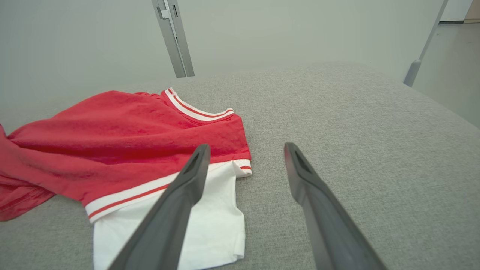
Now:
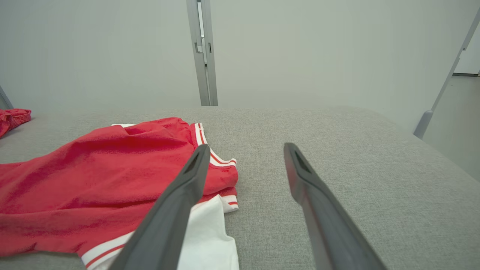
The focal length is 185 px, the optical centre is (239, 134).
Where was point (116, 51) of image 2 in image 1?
[70, 28]
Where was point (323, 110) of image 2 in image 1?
[306, 67]
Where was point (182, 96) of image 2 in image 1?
[155, 72]
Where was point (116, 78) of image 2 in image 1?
[77, 61]
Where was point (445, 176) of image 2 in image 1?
[440, 122]
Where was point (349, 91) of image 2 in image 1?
[334, 46]
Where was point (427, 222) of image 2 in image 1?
[424, 173]
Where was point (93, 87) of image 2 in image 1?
[55, 74]
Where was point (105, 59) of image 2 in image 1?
[60, 40]
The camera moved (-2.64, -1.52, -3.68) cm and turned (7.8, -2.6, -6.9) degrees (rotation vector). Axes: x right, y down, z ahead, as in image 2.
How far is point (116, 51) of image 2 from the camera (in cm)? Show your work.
Match in image 1: (70, 28)
Lens distortion: too large to triangulate
Depth by eye ~ 72.9 cm
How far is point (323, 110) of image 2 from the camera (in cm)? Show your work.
Match in image 1: (306, 67)
Lens distortion: small
Corrected for the turn = (306, 67) rotated by (-7.8, 2.6, 6.9) degrees = (319, 102)
Disparity in y = 102 - 110 = -8 px, too small to triangulate
Depth by eye ~ 47.8 cm
